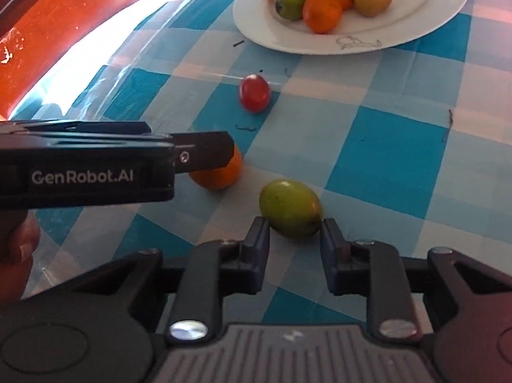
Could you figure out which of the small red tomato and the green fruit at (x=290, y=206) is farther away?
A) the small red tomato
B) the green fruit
A
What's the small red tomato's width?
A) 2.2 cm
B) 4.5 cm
A
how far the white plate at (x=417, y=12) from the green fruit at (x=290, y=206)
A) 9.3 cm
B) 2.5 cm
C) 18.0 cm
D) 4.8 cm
C
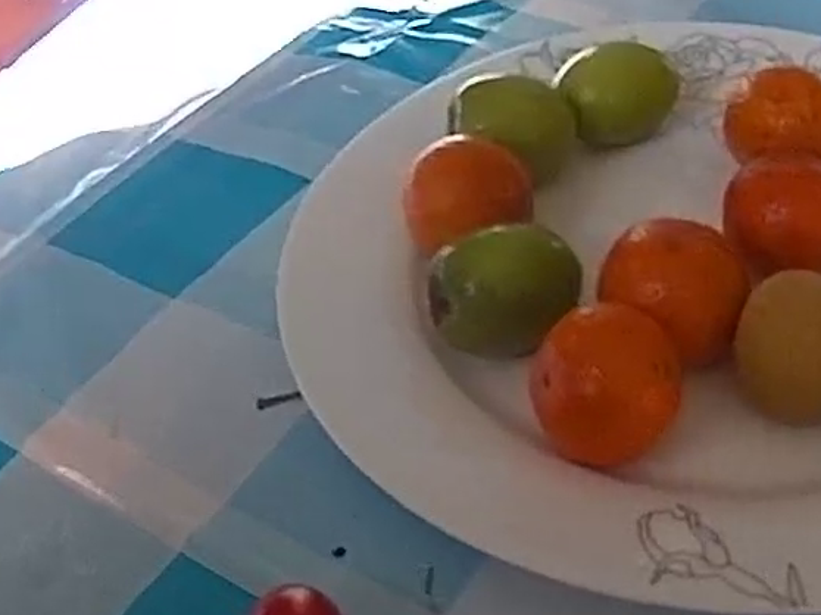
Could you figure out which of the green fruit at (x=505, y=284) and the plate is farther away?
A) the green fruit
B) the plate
A
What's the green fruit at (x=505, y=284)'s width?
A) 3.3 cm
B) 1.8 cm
A
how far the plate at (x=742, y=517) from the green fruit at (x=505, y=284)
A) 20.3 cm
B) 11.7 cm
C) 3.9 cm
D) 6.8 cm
D
